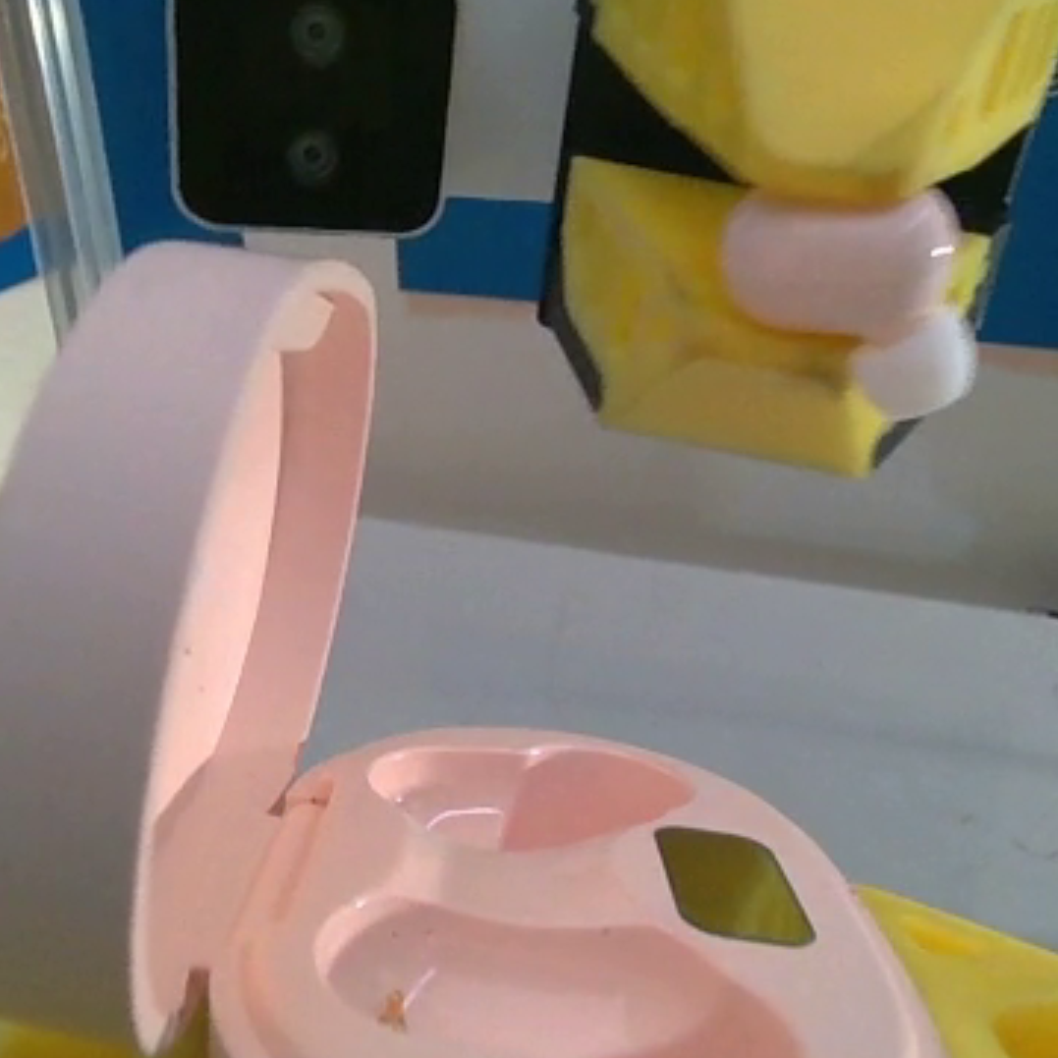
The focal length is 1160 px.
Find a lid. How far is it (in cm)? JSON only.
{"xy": [148, 632], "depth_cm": 5.7}
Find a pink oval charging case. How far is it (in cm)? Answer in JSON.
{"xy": [529, 979], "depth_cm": 7.2}
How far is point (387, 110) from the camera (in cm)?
17.3
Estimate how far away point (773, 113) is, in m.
0.102
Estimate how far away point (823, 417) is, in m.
0.117
